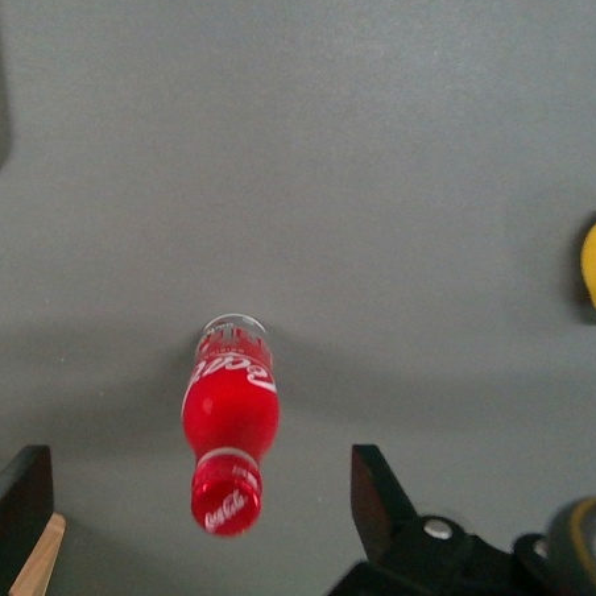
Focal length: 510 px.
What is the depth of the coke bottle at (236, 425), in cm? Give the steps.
Actual span ≈ 4.8 cm
Edges: (182, 425), (278, 425)
Apparent span = 278 - 182 = 96 px
Depth = focal length * actual span / apparent span = 510 * 4.8 / 96 = 25.5 cm
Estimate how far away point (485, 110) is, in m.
0.342
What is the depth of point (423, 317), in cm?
37.2
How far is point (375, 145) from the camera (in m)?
0.347
